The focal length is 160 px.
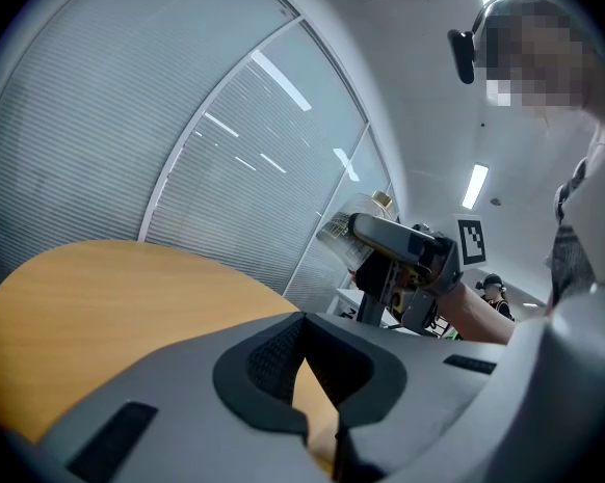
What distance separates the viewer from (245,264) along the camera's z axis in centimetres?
102.4

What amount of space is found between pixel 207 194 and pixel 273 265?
0.70 m

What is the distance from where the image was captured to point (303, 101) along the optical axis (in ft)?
2.66

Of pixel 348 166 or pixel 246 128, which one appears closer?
pixel 246 128

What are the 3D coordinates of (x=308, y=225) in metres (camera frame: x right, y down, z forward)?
(0.047, -0.129, 1.286)

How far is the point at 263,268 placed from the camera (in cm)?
113.9

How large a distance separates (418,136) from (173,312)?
3504 millimetres

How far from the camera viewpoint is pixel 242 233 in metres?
0.93

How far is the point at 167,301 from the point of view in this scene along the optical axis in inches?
14.16

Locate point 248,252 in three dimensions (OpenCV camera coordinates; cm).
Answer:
(-35.3, 7.6, 100.7)

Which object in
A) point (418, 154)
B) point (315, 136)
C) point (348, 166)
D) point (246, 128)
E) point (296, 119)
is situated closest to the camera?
point (246, 128)

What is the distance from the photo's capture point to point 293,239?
123.4cm

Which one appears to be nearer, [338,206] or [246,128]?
[246,128]

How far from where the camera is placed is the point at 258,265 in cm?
109.6

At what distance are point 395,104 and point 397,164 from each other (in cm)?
91.9

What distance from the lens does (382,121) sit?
1449mm

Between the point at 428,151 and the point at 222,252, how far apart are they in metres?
3.48

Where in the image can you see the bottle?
(345,233)
